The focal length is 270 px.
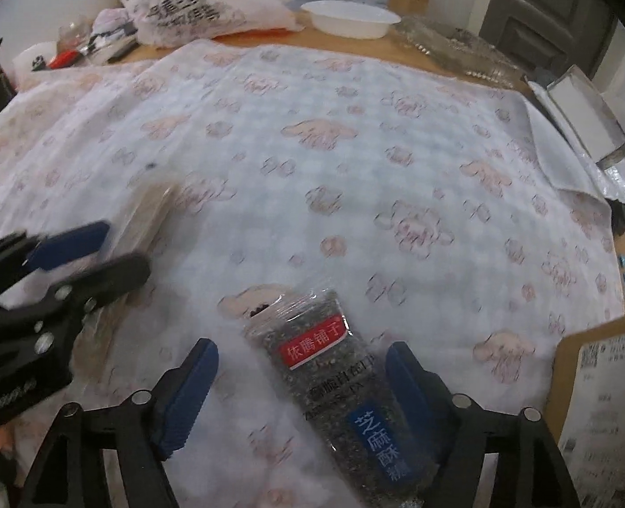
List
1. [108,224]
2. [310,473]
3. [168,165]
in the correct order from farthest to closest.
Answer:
1. [168,165]
2. [108,224]
3. [310,473]

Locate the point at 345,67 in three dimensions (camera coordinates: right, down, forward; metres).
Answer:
(0.035, -0.192, 0.231)

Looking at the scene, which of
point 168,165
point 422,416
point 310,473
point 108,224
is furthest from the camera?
point 168,165

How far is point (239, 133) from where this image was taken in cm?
18.1

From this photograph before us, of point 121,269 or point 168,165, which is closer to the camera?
point 121,269

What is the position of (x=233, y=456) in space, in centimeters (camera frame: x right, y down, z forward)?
(-3.5, 9.2, 9.5)

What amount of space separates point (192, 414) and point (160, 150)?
183 mm

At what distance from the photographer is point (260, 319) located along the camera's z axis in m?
0.125

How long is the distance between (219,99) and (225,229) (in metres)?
0.138

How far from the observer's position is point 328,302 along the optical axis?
0.125 metres

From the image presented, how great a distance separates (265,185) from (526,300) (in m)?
0.182

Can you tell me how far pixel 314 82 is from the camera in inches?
8.51

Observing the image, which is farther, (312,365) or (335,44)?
(335,44)

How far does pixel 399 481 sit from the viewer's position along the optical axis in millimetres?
85

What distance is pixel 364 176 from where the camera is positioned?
0.165 meters

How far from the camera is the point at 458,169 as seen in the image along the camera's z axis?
175 mm

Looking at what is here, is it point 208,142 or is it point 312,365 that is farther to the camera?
point 208,142

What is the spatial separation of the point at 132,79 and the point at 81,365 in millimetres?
333

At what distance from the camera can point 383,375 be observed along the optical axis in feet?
0.356

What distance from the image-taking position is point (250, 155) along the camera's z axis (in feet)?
0.560

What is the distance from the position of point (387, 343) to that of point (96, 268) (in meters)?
0.140

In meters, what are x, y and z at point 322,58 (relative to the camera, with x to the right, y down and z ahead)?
(0.013, -0.212, 0.240)

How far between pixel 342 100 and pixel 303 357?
0.653 ft
